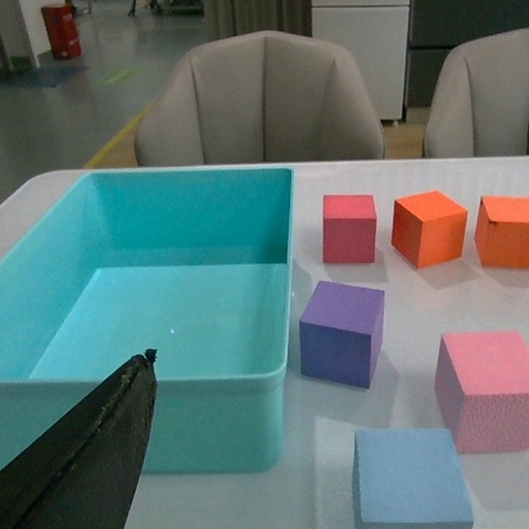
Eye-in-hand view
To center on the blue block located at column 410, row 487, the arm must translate right.
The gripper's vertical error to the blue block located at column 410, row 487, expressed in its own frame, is 19.2 cm down.
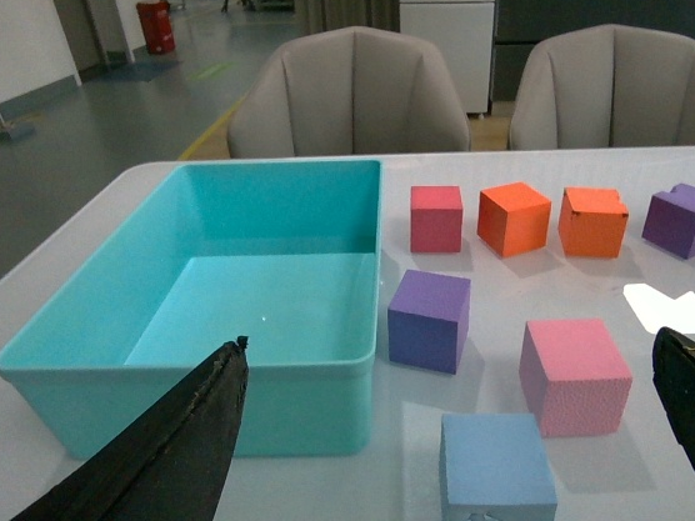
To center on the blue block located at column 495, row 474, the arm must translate right.
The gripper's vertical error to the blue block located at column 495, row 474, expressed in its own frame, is 19.2 cm down.
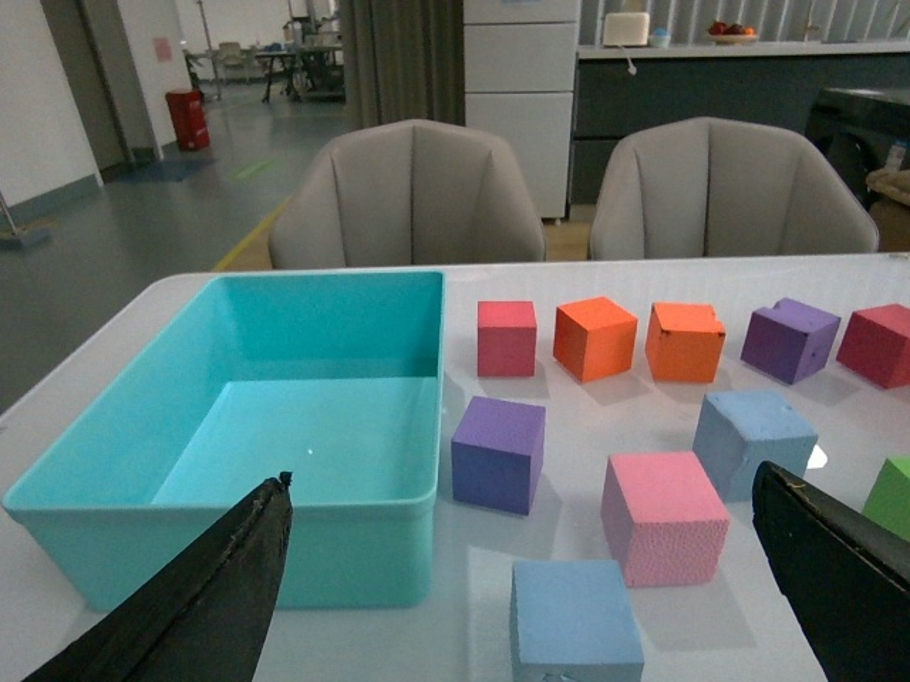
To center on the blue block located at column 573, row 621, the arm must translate right.
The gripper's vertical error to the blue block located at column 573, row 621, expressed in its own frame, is 19.2 cm down.
